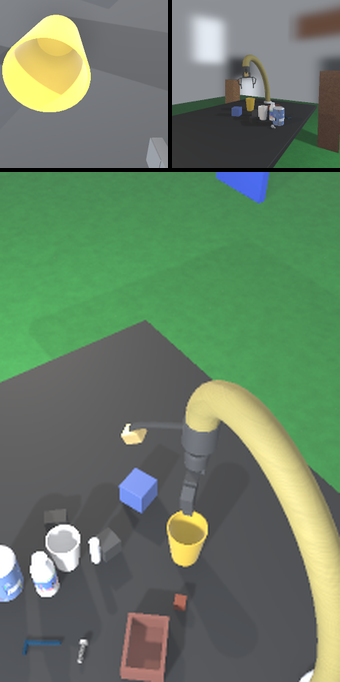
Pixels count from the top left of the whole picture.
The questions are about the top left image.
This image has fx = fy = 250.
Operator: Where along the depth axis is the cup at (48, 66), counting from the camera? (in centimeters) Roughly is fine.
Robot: 32 centimeters
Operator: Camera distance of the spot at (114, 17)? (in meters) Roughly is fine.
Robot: 0.32 meters
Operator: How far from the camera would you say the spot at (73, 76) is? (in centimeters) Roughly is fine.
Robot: 29 centimeters
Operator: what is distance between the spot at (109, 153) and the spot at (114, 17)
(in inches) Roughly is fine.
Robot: 9 inches
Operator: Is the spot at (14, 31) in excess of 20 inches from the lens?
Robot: no
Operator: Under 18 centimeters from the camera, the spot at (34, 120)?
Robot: no
